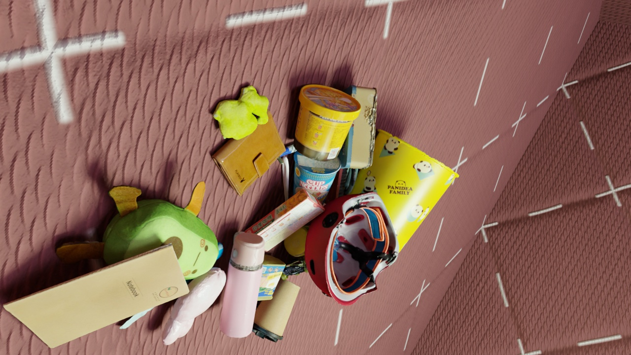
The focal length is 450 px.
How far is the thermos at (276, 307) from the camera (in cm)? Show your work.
Opposite edges: (285, 279), (264, 338)
Real size across the view: about 14.5 cm
Size in pixels = sqrt((285 - 264)^2 + (338 - 279)^2) = 63 px
Depth = focal length * real size / size in pixels = 450 * 14.5 / 63 = 103.6 cm
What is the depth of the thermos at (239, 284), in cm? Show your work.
Opposite edges: (252, 233), (234, 338)
Real size across the view: about 20.7 cm
Size in pixels = sqrt((252 - 234)^2 + (338 - 233)^2) = 107 px
Depth = focal length * real size / size in pixels = 450 * 20.7 / 107 = 87.1 cm
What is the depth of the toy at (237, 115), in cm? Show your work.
Opposite edges: (219, 127), (267, 98)
Real size across the view: about 9.3 cm
Size in pixels = sqrt((267 - 219)^2 + (127 - 98)^2) = 56 px
Depth = focal length * real size / size in pixels = 450 * 9.3 / 56 = 74.7 cm
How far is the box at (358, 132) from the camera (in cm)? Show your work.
Opposite edges: (362, 87), (354, 168)
Real size across the view: about 17.0 cm
Size in pixels = sqrt((362 - 354)^2 + (168 - 87)^2) = 81 px
Depth = focal length * real size / size in pixels = 450 * 17.0 / 81 = 94.4 cm
